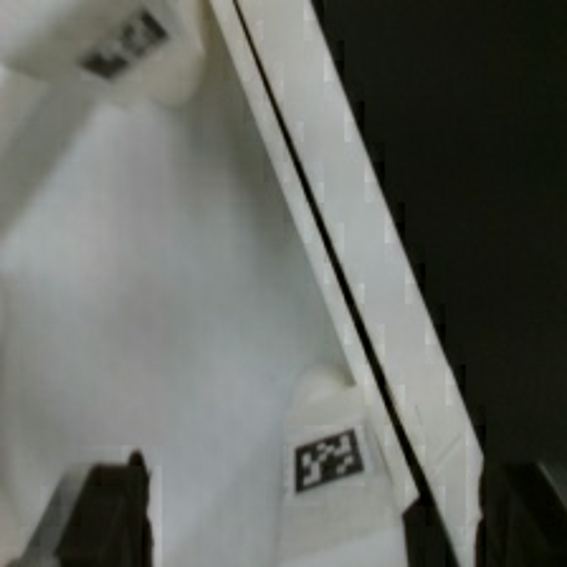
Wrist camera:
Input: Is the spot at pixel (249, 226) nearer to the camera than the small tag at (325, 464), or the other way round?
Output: The small tag at (325, 464)
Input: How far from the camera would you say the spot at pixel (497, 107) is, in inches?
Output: 6.1in
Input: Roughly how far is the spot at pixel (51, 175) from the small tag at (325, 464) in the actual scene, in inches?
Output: 5.0in
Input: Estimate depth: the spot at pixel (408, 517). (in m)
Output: 0.174m
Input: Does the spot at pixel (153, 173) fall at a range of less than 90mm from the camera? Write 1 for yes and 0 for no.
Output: 0
